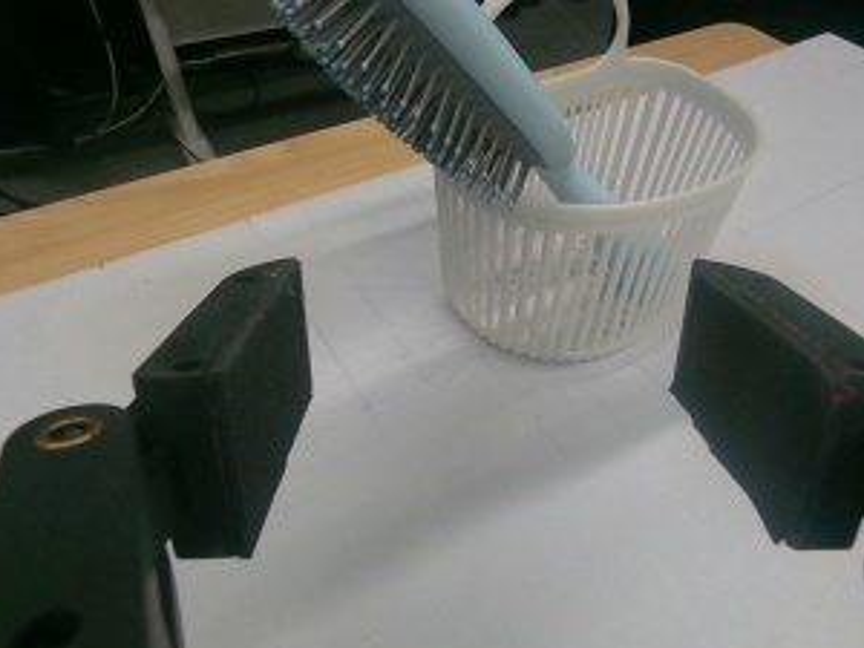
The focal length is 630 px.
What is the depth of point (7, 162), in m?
1.488
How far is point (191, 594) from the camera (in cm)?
21.6
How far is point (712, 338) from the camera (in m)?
0.100
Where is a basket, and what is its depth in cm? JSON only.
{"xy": [563, 272], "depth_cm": 24.1}
